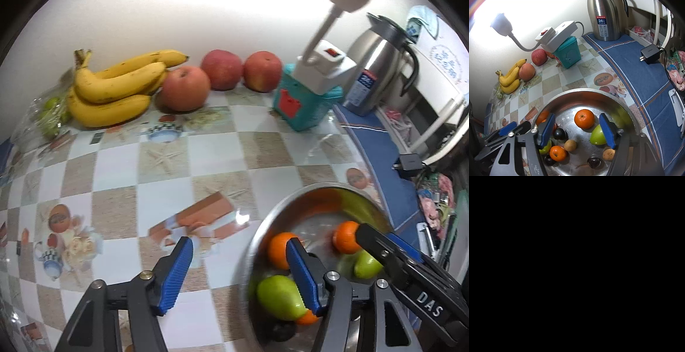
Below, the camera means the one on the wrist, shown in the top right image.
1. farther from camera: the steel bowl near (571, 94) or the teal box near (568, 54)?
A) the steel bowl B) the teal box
B) the teal box
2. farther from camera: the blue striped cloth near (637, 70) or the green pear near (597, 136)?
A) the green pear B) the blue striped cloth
B) the blue striped cloth
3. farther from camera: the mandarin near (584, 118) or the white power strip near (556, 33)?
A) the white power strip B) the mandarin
A) the white power strip
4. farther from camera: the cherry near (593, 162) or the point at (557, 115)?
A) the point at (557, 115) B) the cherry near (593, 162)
A) the point at (557, 115)
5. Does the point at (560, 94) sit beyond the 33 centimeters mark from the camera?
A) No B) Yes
A) No
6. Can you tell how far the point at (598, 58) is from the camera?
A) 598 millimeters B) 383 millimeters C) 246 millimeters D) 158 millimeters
C) 246 millimeters
